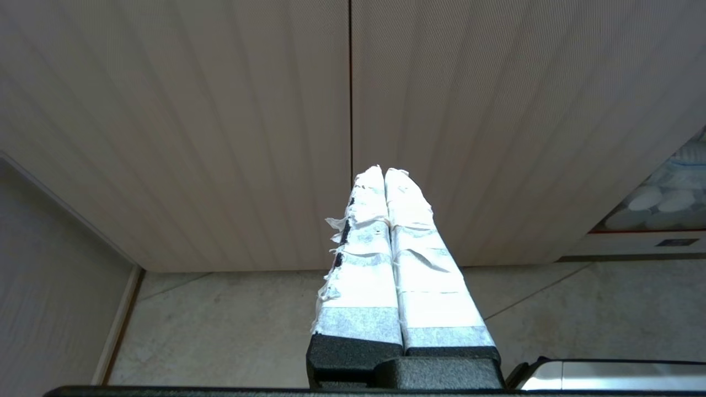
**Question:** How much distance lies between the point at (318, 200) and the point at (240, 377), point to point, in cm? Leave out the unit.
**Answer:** 40.5

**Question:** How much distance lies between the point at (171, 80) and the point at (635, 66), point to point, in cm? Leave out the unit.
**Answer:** 45.3

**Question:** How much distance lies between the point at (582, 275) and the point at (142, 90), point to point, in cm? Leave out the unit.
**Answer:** 89.0

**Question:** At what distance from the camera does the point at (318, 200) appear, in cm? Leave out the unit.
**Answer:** 53.2

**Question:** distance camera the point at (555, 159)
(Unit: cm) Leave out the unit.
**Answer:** 46.8

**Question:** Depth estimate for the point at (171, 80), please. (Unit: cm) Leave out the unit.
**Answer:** 34.9

